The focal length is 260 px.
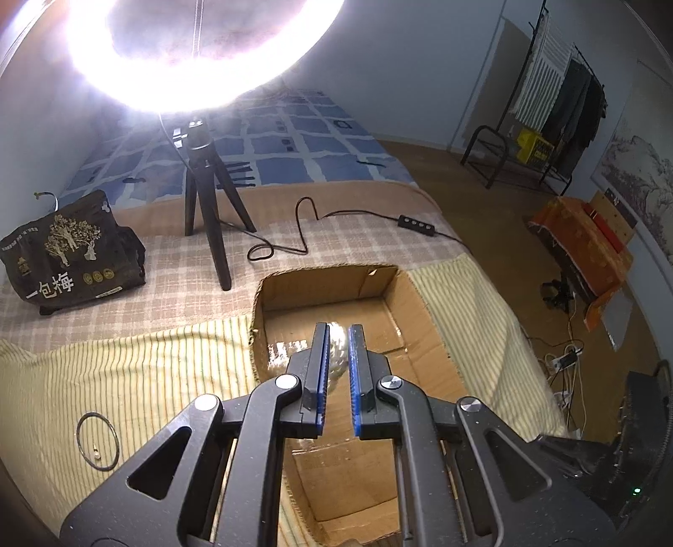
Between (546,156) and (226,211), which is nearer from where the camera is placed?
(226,211)

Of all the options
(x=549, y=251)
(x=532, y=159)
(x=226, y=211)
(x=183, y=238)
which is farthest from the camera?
(x=532, y=159)

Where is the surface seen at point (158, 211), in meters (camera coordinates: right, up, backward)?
(-0.318, 0.097, -0.375)

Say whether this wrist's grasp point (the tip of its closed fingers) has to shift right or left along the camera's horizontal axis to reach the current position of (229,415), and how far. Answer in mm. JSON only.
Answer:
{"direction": "left", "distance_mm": 32}

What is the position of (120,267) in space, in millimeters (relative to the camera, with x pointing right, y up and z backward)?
(-269, -2, -240)

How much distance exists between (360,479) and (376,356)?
0.190 m

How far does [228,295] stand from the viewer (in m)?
0.309

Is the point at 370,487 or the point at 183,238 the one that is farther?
the point at 183,238

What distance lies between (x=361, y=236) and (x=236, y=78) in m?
0.301

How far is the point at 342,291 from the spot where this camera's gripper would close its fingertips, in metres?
0.177

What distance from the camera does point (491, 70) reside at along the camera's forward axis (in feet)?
4.269

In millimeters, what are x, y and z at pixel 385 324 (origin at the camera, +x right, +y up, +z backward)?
(59, -72, -309)

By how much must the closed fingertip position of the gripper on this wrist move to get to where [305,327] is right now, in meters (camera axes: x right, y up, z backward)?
(-0.035, -0.035, -0.156)

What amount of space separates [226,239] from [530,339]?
3.413ft

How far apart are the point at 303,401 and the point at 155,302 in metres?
0.296

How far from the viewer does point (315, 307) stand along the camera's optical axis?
0.308m

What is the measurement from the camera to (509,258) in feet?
3.508

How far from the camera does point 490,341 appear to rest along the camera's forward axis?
31.9 cm

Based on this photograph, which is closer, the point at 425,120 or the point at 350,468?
the point at 350,468

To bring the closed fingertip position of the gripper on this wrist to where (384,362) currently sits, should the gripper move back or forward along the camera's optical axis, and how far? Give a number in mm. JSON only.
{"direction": "back", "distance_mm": 37}

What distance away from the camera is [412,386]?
0.252 ft

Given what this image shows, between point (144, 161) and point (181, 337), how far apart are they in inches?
21.27

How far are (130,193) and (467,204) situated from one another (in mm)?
1492

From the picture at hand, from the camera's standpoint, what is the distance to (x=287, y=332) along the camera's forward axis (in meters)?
0.278

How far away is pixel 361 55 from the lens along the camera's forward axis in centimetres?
115.8

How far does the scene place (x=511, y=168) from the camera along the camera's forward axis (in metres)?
1.926

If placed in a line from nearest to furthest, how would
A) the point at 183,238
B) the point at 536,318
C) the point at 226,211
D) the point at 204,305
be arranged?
the point at 204,305 → the point at 183,238 → the point at 226,211 → the point at 536,318
